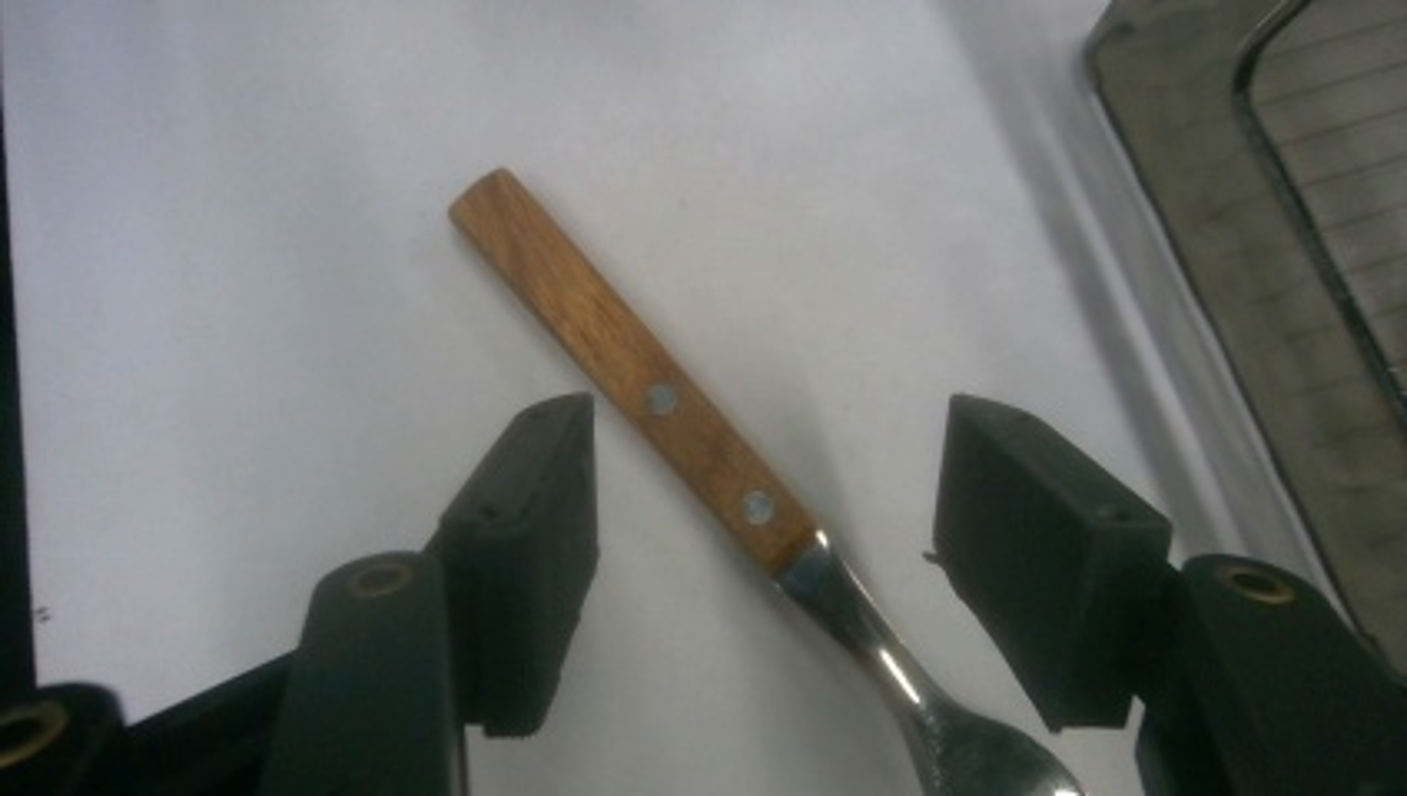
* **the brown wooden handle real-world length:** 0.10 metres
